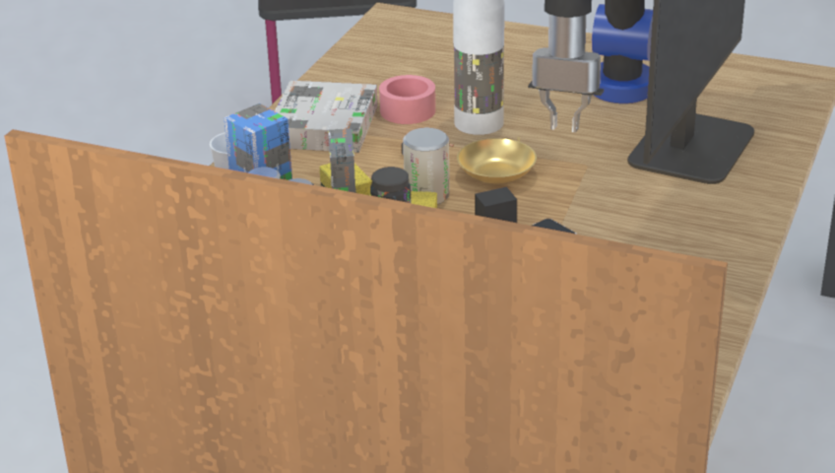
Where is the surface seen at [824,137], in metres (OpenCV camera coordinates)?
(1.186, -0.288, 4.426)

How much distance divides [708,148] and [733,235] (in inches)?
10.37

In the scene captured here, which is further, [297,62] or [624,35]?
[297,62]

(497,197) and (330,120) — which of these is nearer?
(497,197)

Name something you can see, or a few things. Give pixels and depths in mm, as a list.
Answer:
- can (427, 162): 2430 mm

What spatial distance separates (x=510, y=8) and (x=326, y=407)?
335.9 cm

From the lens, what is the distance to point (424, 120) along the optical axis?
8.959ft

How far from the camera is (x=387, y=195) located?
228.1cm

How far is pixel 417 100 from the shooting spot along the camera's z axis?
270.1 centimetres

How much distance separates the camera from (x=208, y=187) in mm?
1972

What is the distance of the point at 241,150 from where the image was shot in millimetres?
2350

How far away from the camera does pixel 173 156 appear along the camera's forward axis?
4.423 metres

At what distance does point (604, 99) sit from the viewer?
277.4 centimetres

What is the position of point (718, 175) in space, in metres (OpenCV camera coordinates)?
(0.499, -0.101, 2.521)

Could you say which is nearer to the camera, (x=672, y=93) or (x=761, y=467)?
(x=672, y=93)

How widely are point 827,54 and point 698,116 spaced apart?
2371mm

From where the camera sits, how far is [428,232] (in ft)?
6.145

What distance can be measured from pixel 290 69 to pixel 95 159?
114.34 inches
